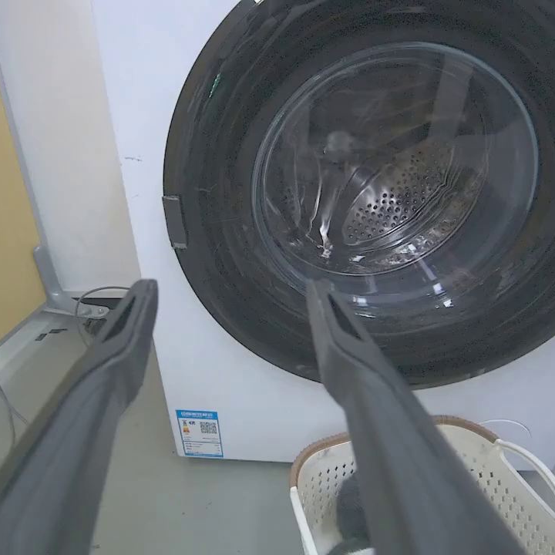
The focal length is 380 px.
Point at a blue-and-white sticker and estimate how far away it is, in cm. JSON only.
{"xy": [196, 421], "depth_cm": 61.0}
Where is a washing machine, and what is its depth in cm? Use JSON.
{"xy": [412, 149], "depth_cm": 43.3}
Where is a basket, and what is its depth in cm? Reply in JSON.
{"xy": [549, 533], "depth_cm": 40.9}
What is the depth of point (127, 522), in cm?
59.2
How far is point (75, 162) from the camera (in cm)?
103.6
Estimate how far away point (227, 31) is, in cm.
34.3
